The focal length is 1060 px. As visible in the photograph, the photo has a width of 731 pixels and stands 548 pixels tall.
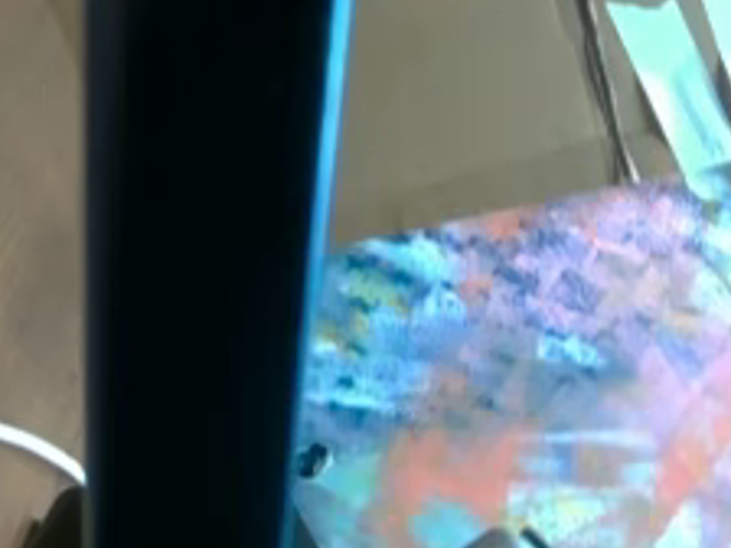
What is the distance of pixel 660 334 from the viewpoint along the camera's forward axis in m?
1.143

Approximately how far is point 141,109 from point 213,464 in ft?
0.065

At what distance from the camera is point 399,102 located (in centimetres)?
99.0

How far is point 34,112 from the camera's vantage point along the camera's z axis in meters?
0.840

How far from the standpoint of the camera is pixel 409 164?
3.359 ft

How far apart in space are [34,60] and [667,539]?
0.873 m

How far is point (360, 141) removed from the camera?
1010mm

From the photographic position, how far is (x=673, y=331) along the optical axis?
3.740 ft

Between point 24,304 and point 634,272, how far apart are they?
1.993 ft

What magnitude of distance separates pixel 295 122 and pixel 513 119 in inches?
38.22

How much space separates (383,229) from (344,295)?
100 millimetres

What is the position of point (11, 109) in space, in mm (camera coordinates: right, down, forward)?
(-278, -129, 800)

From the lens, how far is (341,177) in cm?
103.1

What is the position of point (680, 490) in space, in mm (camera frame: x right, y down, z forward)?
(323, 226, 1254)

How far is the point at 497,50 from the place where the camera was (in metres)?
0.965

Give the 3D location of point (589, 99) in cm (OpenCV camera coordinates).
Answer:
(19.2, -15.6, 99.1)

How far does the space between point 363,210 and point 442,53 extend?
0.173 m

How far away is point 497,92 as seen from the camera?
0.986 metres
